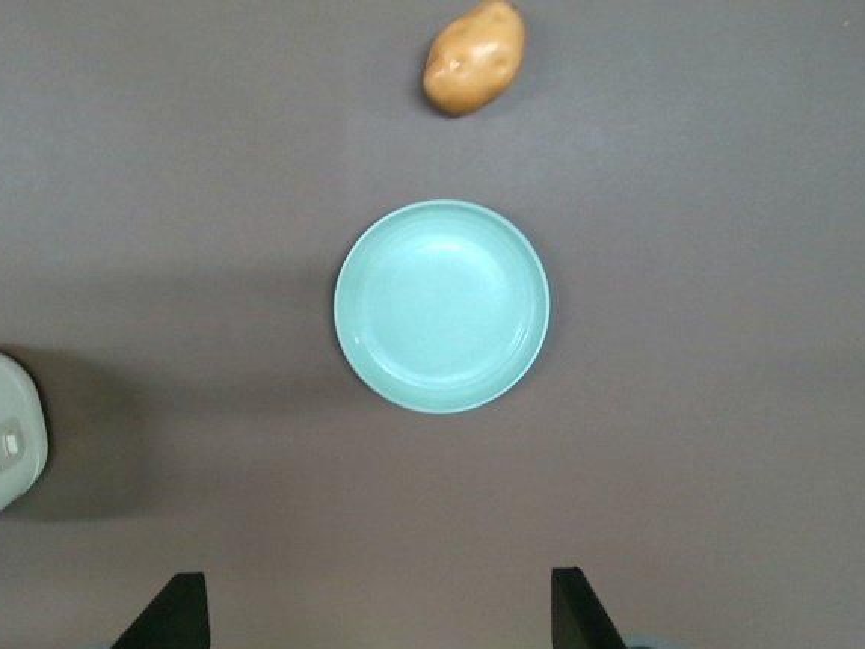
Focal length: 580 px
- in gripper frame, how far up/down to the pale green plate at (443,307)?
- Up by 5.5 centimeters
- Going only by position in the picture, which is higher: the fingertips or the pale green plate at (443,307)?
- The pale green plate at (443,307)
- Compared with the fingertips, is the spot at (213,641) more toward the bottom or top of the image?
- Bottom
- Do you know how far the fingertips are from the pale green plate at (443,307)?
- About 41.2 centimeters
